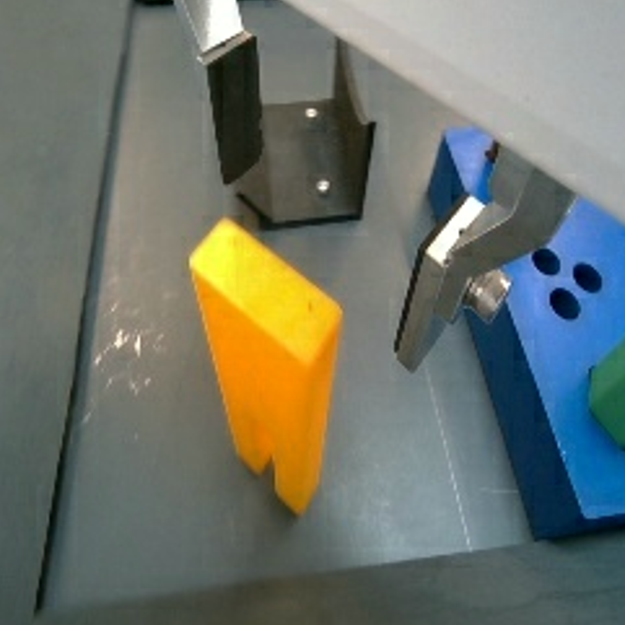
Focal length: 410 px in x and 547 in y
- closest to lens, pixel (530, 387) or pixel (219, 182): Pixel (530, 387).
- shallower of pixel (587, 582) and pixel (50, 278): Pixel (587, 582).
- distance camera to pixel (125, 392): 11.0 inches.
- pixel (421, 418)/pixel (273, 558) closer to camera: Pixel (273, 558).
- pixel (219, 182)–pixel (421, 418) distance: 9.1 inches.
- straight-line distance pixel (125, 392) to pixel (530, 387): 10.4 inches.
